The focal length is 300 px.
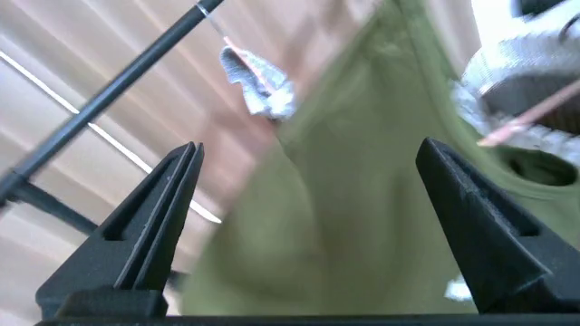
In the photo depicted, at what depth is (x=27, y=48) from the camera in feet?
1.639

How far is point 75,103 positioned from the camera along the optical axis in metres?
0.548

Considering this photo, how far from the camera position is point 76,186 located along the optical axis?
57.8 cm

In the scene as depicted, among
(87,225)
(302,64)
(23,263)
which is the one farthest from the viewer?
(302,64)

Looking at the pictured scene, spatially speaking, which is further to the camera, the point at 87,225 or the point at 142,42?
the point at 142,42

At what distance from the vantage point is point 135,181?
24.76 inches

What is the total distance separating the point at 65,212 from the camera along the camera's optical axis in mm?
394

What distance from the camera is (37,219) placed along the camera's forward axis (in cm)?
55.8

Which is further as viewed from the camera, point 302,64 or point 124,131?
point 302,64

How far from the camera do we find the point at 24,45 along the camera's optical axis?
498 millimetres

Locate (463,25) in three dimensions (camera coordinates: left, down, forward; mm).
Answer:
(-651, -507, 1066)

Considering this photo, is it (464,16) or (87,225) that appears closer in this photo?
(87,225)

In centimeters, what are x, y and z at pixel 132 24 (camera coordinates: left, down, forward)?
(30.3, -27.2, 57.0)

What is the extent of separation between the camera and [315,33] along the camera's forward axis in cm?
79.5

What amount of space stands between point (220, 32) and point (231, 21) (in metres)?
0.041

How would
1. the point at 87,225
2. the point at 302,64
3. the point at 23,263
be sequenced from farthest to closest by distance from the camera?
the point at 302,64
the point at 23,263
the point at 87,225

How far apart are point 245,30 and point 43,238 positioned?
61.5 cm

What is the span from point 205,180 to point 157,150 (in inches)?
5.42

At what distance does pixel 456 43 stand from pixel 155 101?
106.6 centimetres

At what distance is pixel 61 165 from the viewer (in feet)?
1.820

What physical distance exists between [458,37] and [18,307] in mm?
1472

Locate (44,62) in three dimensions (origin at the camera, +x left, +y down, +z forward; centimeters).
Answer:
(43.2, -17.9, 51.5)

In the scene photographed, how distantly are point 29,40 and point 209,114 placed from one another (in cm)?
33.5
